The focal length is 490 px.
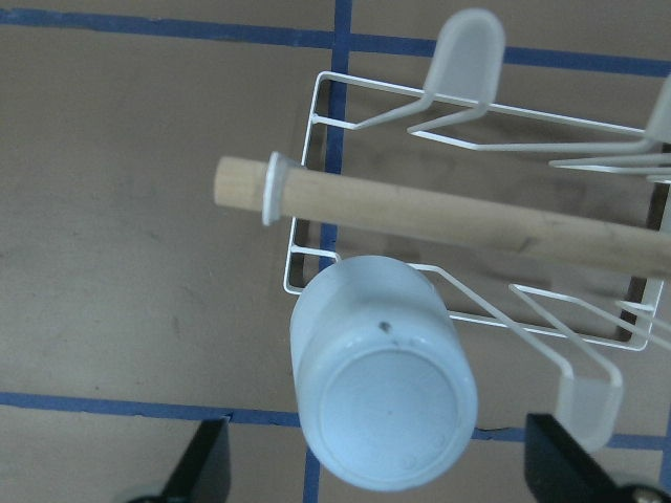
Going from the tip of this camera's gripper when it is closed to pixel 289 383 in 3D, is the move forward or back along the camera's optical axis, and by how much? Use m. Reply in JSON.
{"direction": "forward", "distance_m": 0.156}

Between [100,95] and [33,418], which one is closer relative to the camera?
[100,95]

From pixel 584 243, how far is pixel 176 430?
0.283m

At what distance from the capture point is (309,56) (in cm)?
29.0

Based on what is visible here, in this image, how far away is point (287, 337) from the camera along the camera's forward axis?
1.025 ft

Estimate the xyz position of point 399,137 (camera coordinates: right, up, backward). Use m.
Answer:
(0.038, 0.069, -0.296)

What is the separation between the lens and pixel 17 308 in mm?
309

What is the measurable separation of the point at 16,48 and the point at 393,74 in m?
0.225

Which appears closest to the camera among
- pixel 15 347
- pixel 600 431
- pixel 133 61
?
pixel 600 431

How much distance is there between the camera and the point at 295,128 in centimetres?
29.6

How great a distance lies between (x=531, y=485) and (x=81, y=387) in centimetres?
28.3

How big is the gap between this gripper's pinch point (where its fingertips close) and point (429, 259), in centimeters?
16.2

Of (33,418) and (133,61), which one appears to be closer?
(133,61)

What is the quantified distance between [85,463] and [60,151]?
0.669 ft

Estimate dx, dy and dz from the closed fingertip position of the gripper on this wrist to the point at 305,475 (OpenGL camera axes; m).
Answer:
(-0.033, -0.092, -0.165)

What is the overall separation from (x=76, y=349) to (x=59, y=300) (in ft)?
0.110

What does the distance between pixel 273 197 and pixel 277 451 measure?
0.247 m

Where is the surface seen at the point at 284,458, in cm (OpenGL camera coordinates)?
(-3.5, -13.7, -32.4)

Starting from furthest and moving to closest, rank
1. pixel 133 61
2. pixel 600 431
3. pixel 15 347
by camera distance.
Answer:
pixel 15 347
pixel 133 61
pixel 600 431

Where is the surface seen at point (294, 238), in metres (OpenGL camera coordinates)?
(-0.027, 0.008, -0.302)

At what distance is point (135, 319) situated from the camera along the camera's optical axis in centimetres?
31.0

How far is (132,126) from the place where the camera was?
0.295m

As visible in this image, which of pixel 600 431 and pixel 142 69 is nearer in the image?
pixel 600 431

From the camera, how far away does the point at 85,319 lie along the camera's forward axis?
0.310 m

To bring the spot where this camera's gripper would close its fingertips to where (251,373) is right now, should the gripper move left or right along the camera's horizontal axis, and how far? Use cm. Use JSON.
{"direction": "left", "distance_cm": 6.8}

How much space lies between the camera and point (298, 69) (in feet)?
0.955

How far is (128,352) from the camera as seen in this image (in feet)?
1.026
